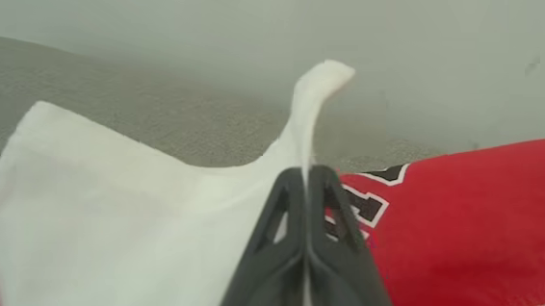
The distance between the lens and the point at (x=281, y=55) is 491 mm.
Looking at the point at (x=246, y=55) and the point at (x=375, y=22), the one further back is the point at (x=246, y=55).
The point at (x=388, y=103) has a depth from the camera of 446 mm.
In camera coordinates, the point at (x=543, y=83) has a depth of 355 mm.
